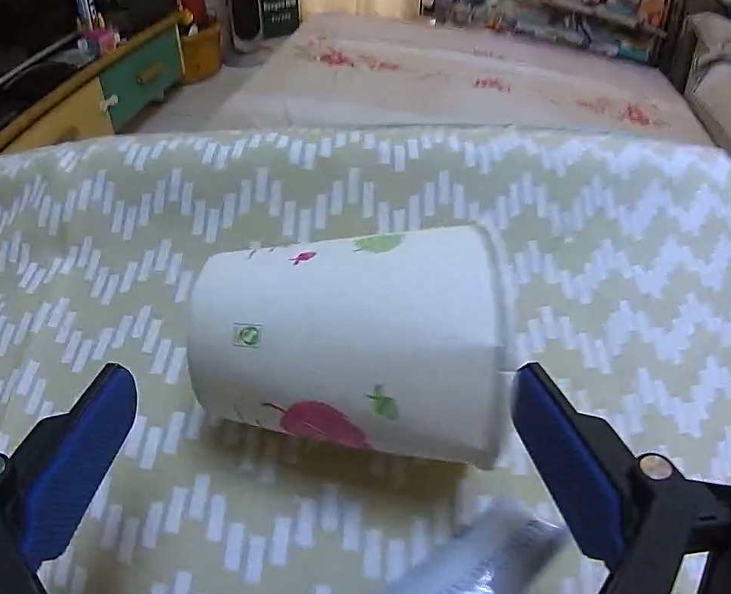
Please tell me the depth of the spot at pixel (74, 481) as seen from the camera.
7.4 centimeters
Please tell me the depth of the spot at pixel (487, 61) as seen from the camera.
164.2 centimeters
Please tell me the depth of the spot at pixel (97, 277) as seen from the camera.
18.3 centimeters
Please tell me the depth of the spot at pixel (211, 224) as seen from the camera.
20.1 centimeters
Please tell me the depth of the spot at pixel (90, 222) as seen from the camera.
19.5 centimeters
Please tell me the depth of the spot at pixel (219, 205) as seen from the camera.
20.3 centimeters
